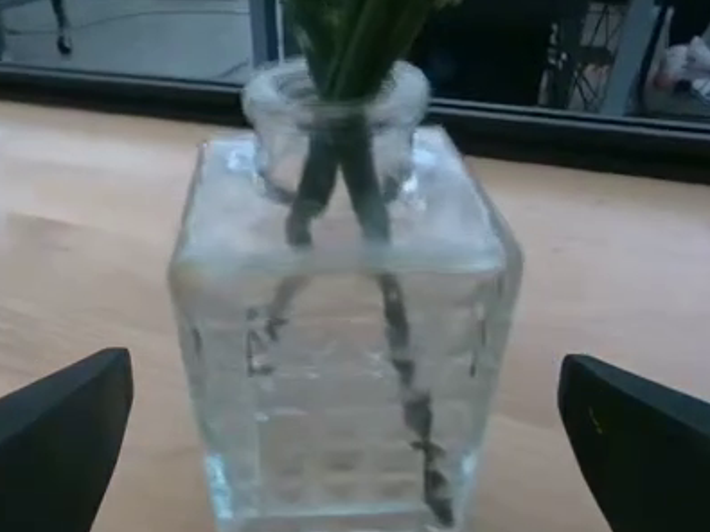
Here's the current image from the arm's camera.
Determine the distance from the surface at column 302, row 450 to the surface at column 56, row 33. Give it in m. 4.073 m
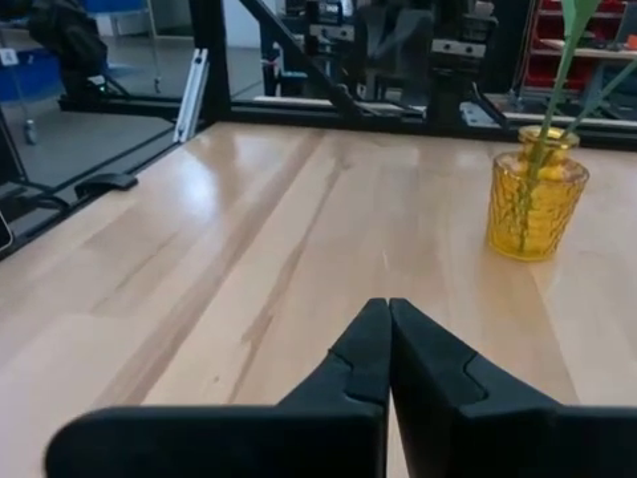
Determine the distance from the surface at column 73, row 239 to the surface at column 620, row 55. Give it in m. 2.985 m
